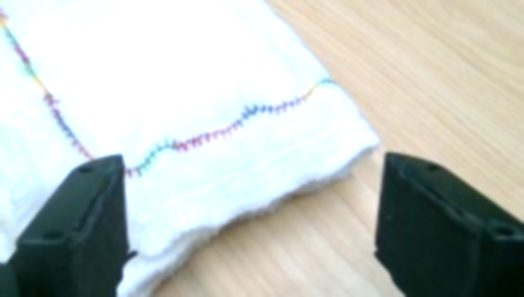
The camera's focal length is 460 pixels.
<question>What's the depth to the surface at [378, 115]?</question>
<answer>20.3 cm</answer>
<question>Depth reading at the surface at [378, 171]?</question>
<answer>18.7 cm</answer>
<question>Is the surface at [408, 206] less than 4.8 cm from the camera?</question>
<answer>nope</answer>
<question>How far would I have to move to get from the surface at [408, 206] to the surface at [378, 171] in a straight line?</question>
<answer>9.7 cm</answer>
